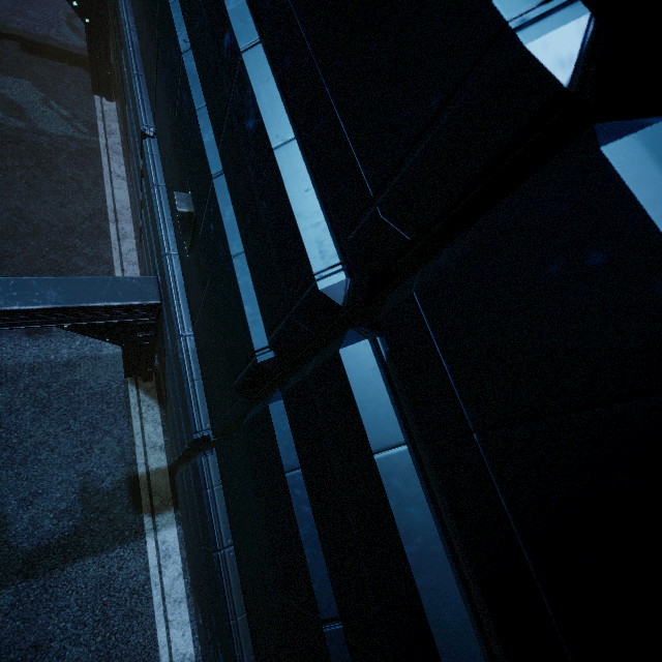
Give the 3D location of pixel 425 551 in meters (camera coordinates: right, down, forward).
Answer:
(0.31, 0.73, 1.09)

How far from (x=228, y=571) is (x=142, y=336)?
4977 mm

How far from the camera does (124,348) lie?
7.90m

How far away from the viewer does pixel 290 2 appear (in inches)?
54.6

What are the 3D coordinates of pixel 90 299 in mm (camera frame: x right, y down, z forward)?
(-4073, -534, 5605)

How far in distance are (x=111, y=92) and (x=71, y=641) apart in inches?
700

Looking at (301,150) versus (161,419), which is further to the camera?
(161,419)

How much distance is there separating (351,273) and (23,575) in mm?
10598

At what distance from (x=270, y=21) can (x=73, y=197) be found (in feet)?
43.6

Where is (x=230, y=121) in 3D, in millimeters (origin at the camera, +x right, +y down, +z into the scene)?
(-652, -1353, 2139)

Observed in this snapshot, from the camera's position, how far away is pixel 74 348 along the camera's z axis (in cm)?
947

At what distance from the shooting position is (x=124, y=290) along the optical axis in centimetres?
593

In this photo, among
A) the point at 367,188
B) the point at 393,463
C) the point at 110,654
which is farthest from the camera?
the point at 110,654

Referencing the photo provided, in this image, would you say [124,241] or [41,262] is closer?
[41,262]

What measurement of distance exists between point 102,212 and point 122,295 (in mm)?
7878

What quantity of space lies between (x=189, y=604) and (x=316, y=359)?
10112mm

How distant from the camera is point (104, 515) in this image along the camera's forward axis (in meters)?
8.27

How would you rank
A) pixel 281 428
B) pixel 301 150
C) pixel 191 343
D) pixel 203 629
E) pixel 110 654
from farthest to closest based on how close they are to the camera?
pixel 110 654, pixel 203 629, pixel 191 343, pixel 281 428, pixel 301 150

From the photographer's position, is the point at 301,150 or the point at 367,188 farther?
the point at 301,150

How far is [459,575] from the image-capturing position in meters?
1.06

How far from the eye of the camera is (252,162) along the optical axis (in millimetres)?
1887

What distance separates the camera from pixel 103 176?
39.8 ft

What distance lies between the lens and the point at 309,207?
152 centimetres
